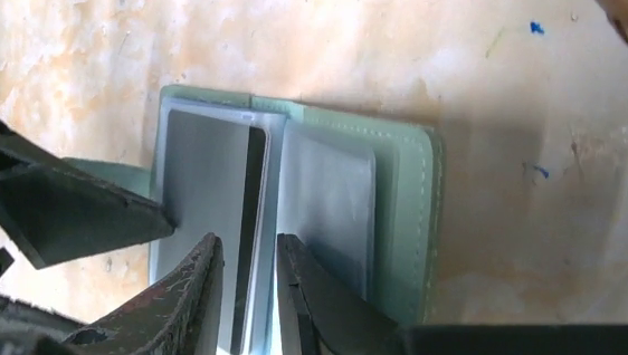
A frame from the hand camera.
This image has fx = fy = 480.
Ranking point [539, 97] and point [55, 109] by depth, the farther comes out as point [55, 109].
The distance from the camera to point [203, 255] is 12.1 centimeters.
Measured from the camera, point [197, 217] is 18.1 centimeters away.
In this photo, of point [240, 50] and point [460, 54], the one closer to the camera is point [460, 54].
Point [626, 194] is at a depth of 11.2 centimeters.
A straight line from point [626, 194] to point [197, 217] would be 13.3 centimeters long.
